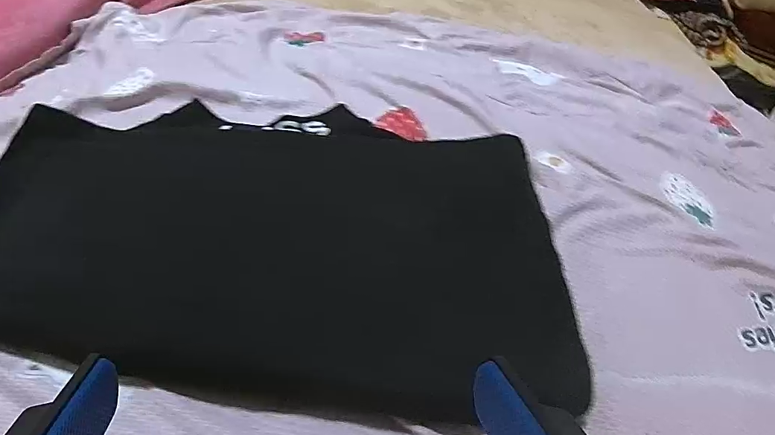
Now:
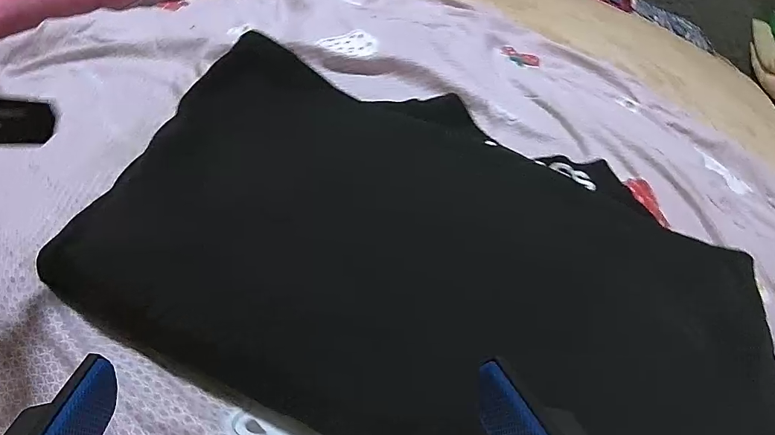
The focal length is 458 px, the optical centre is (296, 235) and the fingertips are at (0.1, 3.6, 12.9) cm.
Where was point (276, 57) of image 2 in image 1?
[56, 119]
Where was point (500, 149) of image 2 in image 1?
[238, 129]
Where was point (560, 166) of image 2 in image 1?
[287, 124]
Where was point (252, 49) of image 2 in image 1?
[37, 119]
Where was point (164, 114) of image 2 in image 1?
out of view
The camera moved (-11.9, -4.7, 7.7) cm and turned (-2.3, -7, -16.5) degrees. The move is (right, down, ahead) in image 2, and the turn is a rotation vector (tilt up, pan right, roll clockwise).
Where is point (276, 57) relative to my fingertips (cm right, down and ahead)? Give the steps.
Same point in image 1: (56, 119)
Lens distortion: too large to triangulate
Depth ~ 29.2 cm
Right of the camera ~ -1.4 cm
Down from the camera ~ -12.0 cm
Offset = (right, down, depth) - fingertips = (-1.4, -12.0, 29.2) - (0.1, 3.6, 12.9) = (-1.5, -15.6, 16.3) cm
Between the fingers? no
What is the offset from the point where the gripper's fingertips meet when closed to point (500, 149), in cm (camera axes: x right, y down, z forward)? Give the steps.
Same point in image 1: (238, 129)
Lens distortion: too large to triangulate
Depth ~ 28.5 cm
Right of the camera ~ 13.9 cm
Down from the camera ~ -5.8 cm
Offset = (right, down, depth) - fingertips = (13.9, -5.8, 28.5) - (0.1, 3.6, 12.9) = (13.8, -9.4, 15.6) cm
Between the fingers? no
